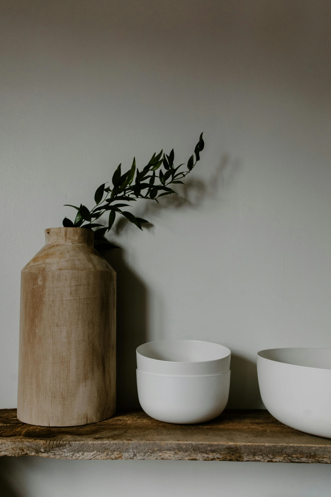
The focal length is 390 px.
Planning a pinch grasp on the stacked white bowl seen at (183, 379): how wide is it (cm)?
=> Around 13.1 cm across.
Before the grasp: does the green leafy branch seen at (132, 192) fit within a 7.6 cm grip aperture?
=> no
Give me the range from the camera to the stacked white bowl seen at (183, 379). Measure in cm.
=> Looks like 53.9 cm.
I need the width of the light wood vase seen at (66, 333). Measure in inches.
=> About 5.4 in.
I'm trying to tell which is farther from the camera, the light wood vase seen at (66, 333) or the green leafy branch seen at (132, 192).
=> The green leafy branch sits farther back.
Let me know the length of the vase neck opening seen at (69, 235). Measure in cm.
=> About 7.8 cm.
